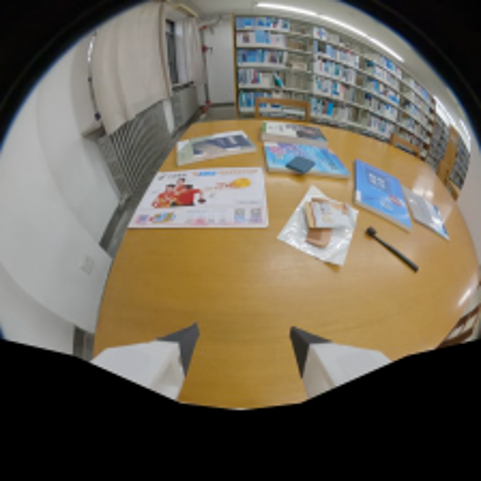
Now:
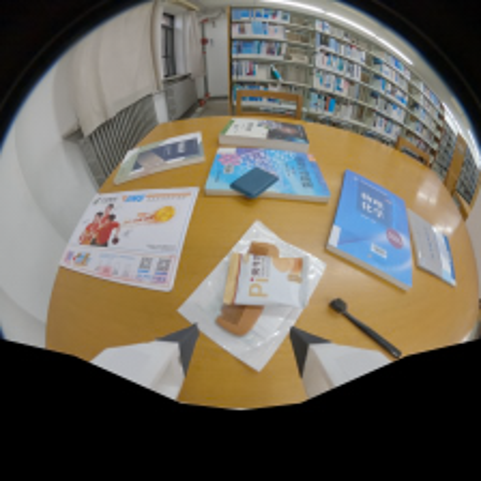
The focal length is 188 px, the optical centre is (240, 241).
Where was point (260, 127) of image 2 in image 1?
[289, 129]
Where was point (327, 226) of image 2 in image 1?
[352, 191]
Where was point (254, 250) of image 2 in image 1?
[316, 200]
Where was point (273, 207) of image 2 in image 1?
[316, 180]
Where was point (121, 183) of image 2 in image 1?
[185, 164]
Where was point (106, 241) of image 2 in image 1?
[191, 202]
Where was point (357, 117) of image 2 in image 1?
[353, 118]
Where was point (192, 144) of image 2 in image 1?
[241, 139]
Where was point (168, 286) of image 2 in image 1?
[265, 224]
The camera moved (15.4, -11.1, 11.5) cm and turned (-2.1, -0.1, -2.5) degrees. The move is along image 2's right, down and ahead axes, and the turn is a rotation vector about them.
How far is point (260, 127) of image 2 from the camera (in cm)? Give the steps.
Same point in image 1: (289, 129)
Lens distortion: too large to triangulate
Depth: about 50.6 cm
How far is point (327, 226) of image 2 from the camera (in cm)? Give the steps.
Same point in image 1: (352, 191)
Lens distortion: too large to triangulate
Depth: about 31.6 cm
